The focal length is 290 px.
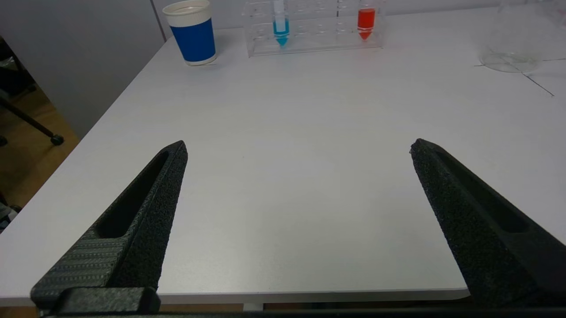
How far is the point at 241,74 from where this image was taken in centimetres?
46.8

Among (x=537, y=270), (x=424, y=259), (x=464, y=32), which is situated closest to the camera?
(x=537, y=270)

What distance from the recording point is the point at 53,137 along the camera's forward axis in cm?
175.9

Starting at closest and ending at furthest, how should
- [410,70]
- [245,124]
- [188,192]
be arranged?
[188,192] < [245,124] < [410,70]

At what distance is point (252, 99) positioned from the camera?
0.406 metres

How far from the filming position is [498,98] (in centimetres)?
35.3

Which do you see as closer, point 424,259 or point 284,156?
point 424,259

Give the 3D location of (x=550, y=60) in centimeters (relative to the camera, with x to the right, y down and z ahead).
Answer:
(38.7, -13.8, 40.5)

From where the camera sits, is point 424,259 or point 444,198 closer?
point 444,198

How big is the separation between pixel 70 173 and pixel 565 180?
0.499m

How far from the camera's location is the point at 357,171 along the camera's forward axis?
11.23 inches

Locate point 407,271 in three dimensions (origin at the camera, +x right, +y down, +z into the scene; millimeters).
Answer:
(94, 84, 208)

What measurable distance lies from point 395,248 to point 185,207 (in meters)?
0.189

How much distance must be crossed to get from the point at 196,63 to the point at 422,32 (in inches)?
16.55

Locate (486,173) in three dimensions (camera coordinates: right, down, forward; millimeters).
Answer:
(195, 16, 267)

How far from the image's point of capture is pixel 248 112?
38.3 cm

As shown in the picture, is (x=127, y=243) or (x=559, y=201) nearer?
(x=127, y=243)

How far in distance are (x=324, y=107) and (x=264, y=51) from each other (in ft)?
0.703

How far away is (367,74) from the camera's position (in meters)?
0.429

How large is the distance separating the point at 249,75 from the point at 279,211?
0.914ft

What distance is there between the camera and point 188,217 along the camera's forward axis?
0.864ft

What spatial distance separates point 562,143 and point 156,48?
833 mm

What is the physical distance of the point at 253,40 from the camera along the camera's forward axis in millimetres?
517
